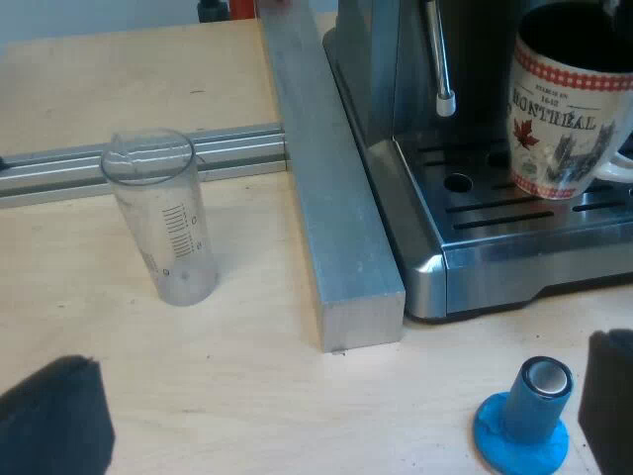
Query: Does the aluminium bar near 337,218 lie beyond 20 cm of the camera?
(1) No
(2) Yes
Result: 2
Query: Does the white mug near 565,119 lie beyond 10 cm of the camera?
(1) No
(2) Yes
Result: 2
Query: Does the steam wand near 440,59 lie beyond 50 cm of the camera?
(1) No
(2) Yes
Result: 1
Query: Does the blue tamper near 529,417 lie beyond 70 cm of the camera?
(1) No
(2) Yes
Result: 1
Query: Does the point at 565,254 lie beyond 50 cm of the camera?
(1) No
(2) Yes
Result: 1
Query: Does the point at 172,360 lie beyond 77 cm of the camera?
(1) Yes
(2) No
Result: 2
